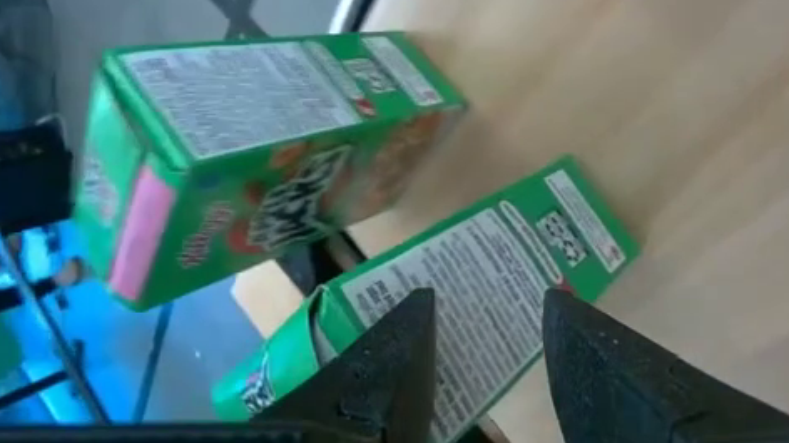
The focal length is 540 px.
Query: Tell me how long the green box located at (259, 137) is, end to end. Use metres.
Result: 0.128m
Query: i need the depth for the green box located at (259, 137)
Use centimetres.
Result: 14.1cm
